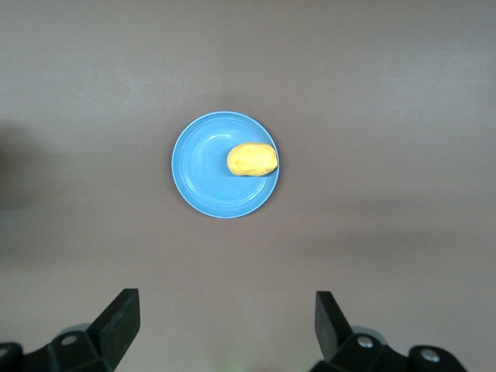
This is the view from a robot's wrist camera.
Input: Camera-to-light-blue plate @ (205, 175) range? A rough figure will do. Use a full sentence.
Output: The camera sees the light-blue plate @ (205, 175) at a depth of 58 centimetres.
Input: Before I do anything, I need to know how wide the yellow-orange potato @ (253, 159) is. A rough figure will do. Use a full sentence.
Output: The real-world width of the yellow-orange potato @ (253, 159) is close to 6 centimetres.
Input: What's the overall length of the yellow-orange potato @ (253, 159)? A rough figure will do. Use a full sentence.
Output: A ruler laid along the yellow-orange potato @ (253, 159) would read about 9 centimetres.
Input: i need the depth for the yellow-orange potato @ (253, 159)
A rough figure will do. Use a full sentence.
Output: From the viewpoint of this photo, the yellow-orange potato @ (253, 159) is 53 centimetres away.
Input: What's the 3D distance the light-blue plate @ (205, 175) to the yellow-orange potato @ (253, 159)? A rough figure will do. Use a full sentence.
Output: The Euclidean distance from the light-blue plate @ (205, 175) to the yellow-orange potato @ (253, 159) measures 10 centimetres.
